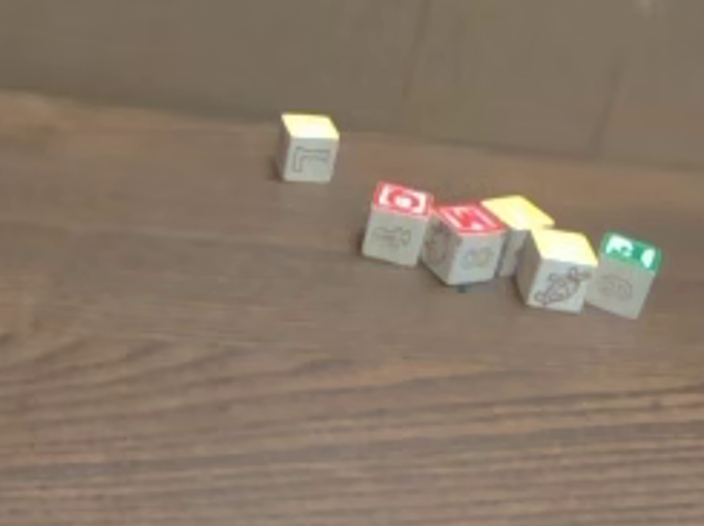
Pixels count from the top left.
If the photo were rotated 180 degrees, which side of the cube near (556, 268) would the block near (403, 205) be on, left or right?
right

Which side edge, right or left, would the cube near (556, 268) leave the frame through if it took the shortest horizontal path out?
right

